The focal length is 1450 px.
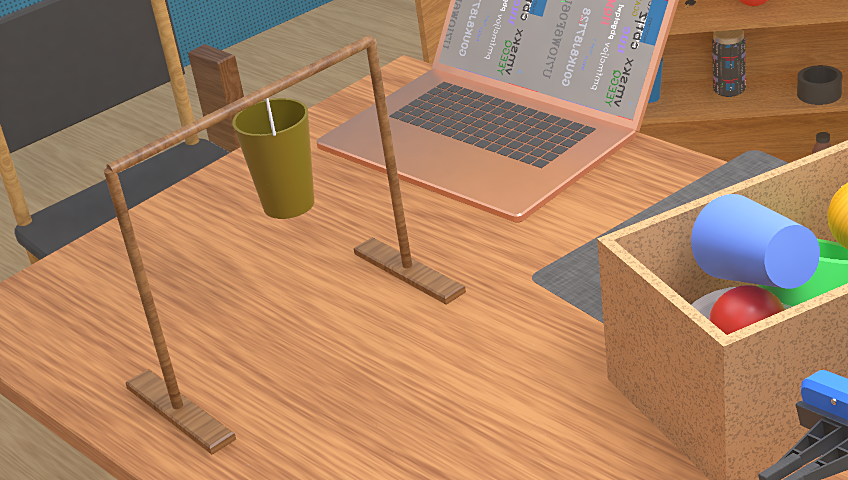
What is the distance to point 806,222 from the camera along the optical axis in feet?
4.796

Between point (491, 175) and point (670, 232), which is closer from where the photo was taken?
point (670, 232)

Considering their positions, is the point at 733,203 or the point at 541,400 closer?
the point at 733,203

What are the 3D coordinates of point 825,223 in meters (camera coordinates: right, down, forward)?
(0.407, -0.017, 1.475)

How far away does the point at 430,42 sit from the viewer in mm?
2842

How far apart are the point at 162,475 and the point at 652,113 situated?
81.09 inches

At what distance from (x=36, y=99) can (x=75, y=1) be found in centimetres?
19.5

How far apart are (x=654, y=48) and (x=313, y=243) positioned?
1.629ft

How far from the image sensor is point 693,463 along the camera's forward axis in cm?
133.9

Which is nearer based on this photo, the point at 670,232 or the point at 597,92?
the point at 670,232

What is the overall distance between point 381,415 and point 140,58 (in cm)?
152.3

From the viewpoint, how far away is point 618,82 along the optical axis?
185.7cm

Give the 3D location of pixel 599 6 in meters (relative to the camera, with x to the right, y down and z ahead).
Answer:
(0.227, -0.303, 1.883)

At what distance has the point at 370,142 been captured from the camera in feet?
6.228

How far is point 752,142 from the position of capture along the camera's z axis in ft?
11.307

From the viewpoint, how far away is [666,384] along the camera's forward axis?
52.50 inches

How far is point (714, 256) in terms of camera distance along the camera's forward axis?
1.333m
